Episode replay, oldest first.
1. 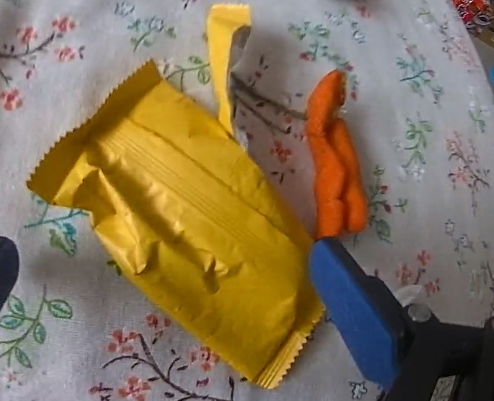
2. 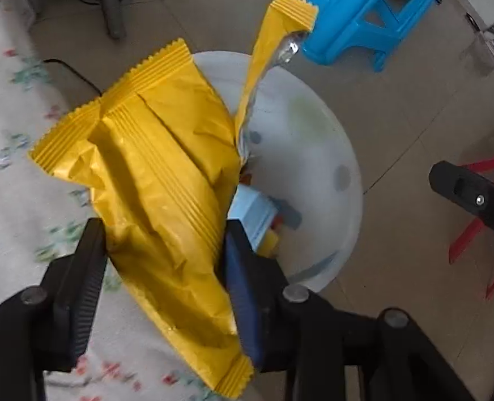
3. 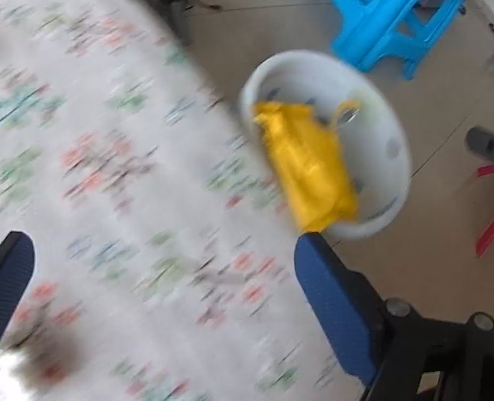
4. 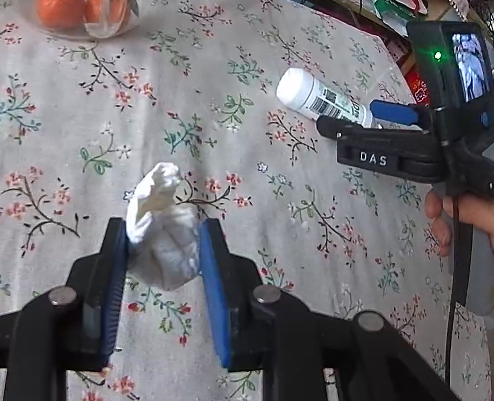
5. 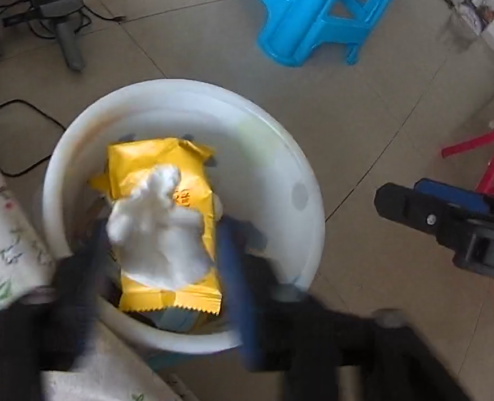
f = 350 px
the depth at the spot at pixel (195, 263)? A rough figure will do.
The spot at pixel (195, 263) sits about 13 cm away.
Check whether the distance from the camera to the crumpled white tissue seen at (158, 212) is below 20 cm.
Yep
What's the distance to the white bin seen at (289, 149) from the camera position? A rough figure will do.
It's 26 cm away.
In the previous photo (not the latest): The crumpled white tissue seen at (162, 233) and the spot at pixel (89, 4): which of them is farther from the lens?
The spot at pixel (89, 4) is deeper.
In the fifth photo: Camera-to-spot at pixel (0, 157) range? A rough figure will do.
43 cm or so.
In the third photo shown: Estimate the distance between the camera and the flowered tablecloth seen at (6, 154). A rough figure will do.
About 16 cm from the camera.
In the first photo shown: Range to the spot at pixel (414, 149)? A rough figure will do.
That's 19 cm.
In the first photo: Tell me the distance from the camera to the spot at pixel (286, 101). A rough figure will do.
It's 16 cm away.
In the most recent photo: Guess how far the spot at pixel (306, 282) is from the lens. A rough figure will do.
Around 22 cm.
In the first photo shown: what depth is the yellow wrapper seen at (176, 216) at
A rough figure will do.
Looks like 11 cm.
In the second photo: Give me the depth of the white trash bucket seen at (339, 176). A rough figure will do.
About 28 cm.
